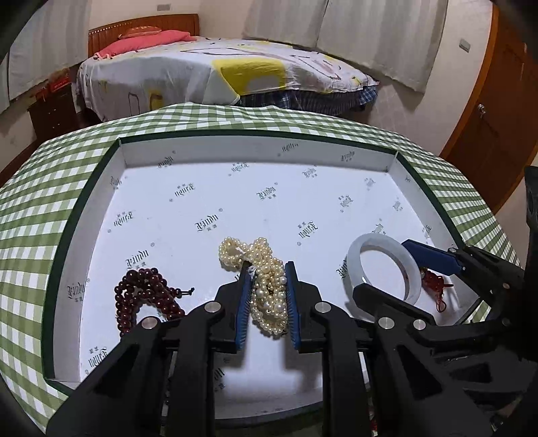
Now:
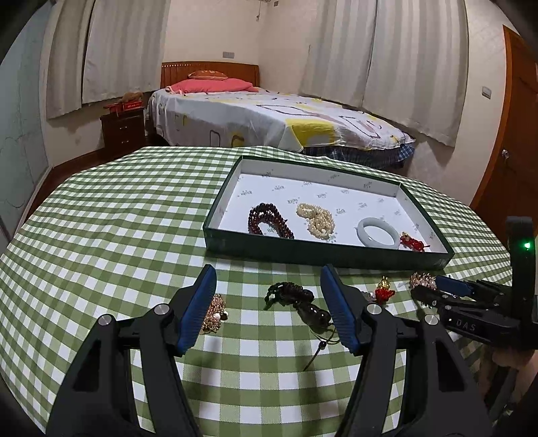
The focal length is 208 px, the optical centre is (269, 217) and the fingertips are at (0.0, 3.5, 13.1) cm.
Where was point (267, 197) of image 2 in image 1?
[161, 220]
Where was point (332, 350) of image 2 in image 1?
out of view
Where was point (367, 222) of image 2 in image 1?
[364, 243]
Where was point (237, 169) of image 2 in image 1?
[109, 168]
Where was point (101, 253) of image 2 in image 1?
out of view
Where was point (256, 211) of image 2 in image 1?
[127, 288]
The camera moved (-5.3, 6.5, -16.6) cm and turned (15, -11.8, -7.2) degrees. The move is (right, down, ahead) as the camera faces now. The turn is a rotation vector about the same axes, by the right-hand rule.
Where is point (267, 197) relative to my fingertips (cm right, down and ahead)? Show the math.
In image 1: (161, 220)
Lens distortion: large, but it has little effect on this depth
Corrected for the turn = (161, 220) rotated by (-15, 11.8, 7.2) degrees = (206, 263)
Shift in y = 263 - 197 = 66 px
Pixels from centre = 263 - 217 = 46 px
Depth = (focal length * move down - pixels from centre * move ahead) / shift = (208 * 6.5 - 46 * (-16.6)) / 66 = (1352 - (-763.6)) / 66 = 2115.6 / 66 = 32.1 cm
Right of the camera = (x - centre x) * depth / focal length = (267 - 269) * 32.1 / 208 = -0.3 cm
Down from the camera = (y - centre y) * depth / focal length = (197 - 217) * 32.1 / 208 = -3.1 cm
From the fingertips = (right, down, depth) - fingertips = (-0.3, -3.1, 32.1) - (0.0, 3.5, 13.1) = (-0.3, -6.6, 19.0) cm
If I closed now, would that point be between the fingertips? no
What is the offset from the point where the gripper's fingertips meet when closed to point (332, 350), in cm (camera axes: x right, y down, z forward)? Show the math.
In image 1: out of view, so can't triangulate
Depth by eye ~ 14.1 cm
Right of the camera ~ 5.2 cm
Down from the camera ~ 11.1 cm
From the fingertips = (right, down, depth) - fingertips = (5.2, 11.1, 14.1) - (0.0, 3.5, 13.1) = (5.2, 7.6, 1.0) cm
If I closed now, would that point be between the fingertips? no
